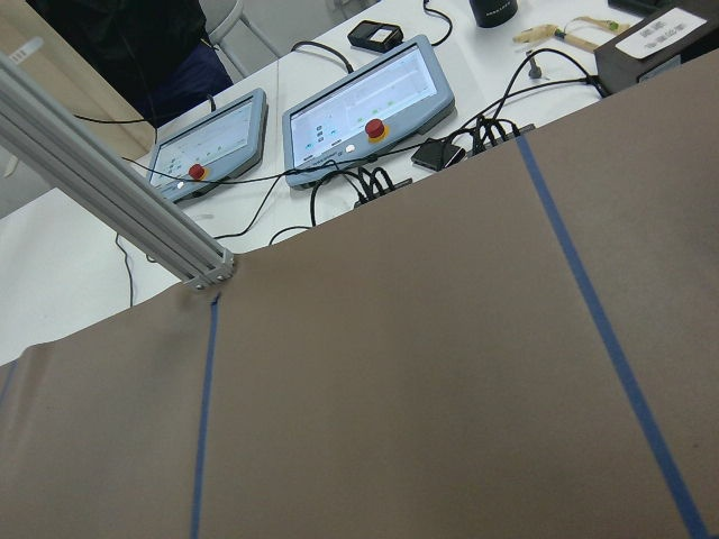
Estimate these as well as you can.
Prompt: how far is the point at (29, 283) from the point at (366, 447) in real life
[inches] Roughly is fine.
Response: About 41 in apart.

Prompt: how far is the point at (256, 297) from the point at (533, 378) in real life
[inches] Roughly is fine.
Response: About 13 in apart.

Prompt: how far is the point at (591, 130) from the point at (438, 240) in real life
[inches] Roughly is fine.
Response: About 7 in apart.

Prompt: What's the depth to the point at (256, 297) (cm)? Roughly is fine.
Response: It's 61 cm away.

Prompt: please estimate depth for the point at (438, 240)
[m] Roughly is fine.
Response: It's about 0.53 m away.

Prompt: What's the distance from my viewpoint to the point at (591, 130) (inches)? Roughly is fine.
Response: About 20 in from the camera.

